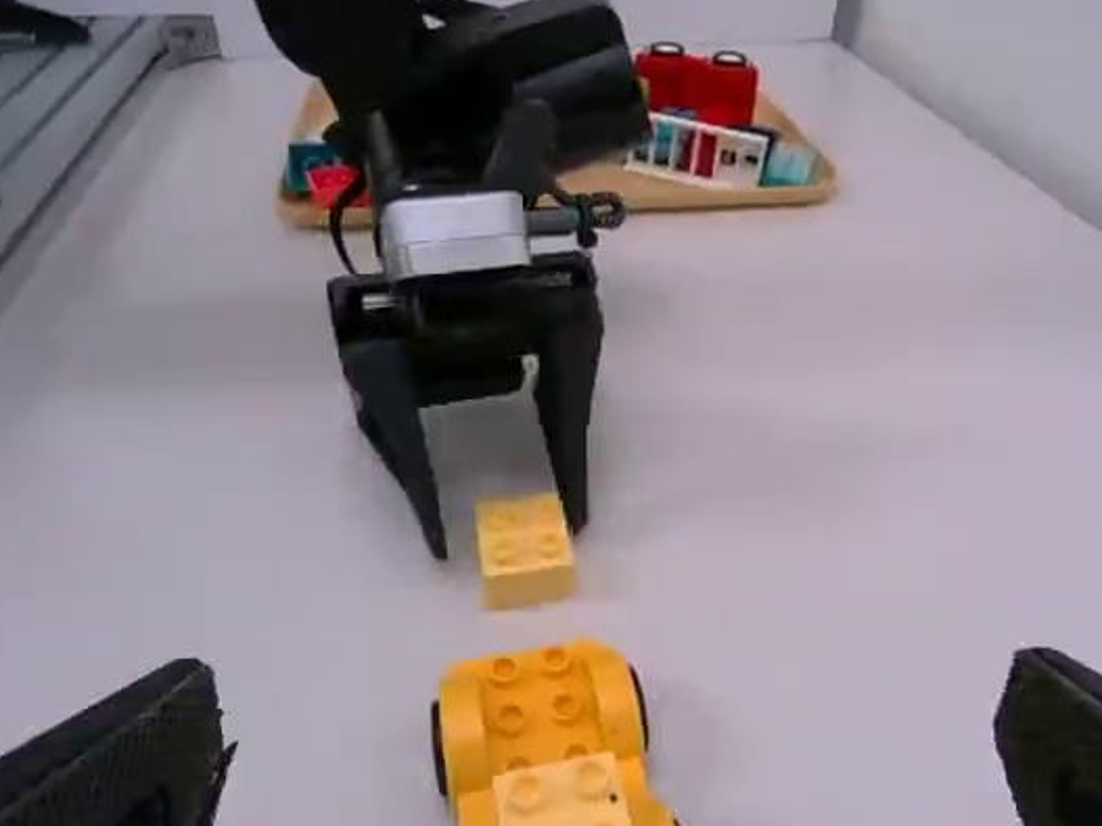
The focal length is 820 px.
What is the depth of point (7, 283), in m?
0.437
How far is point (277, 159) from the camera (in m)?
0.592
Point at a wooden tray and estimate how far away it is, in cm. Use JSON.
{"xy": [645, 193], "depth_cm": 54.9}
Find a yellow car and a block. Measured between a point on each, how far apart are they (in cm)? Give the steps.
Yellow car: pixel (538, 735), depth ≈ 23.3 cm
Block: pixel (525, 546), depth ≈ 28.9 cm
Gap across the image ≈ 4.5 cm
Depth gap = 28.9 - 23.3 = 5.6 cm
Total distance = sqrt(gap across the image^2 + depth gap^2) = sqrt(4.5^2 + 5.6^2) = 7.2 cm
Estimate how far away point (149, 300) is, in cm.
44.2
